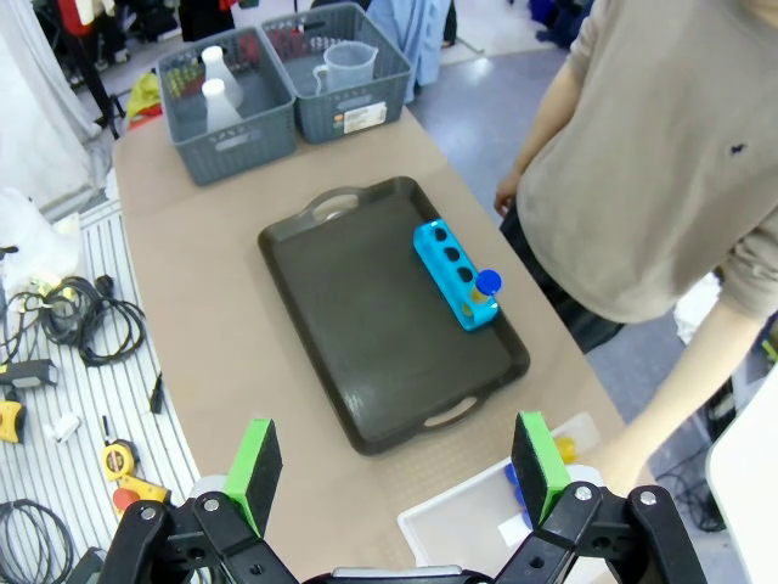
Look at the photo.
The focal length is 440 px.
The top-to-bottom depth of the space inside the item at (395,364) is 2.2 cm.
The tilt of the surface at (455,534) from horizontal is 2 deg.
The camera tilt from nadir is 25 deg.
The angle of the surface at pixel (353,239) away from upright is 90 deg.
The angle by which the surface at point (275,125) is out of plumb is 6 deg.
